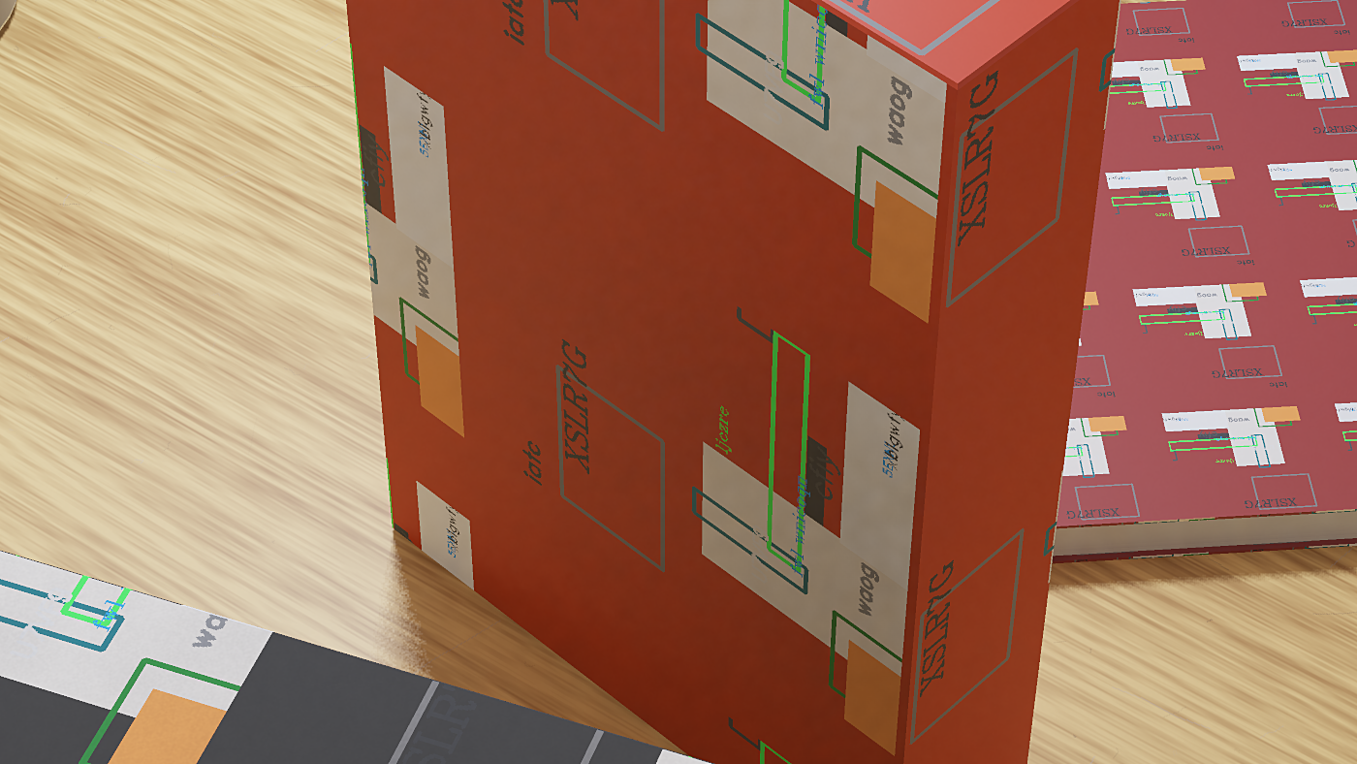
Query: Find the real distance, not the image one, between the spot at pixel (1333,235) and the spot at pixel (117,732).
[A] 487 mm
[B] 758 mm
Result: [A]
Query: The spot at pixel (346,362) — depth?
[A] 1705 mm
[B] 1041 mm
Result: [B]
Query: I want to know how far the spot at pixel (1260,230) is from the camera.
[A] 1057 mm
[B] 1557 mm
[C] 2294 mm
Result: [A]
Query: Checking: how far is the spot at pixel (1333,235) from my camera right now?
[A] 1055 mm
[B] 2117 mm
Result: [A]
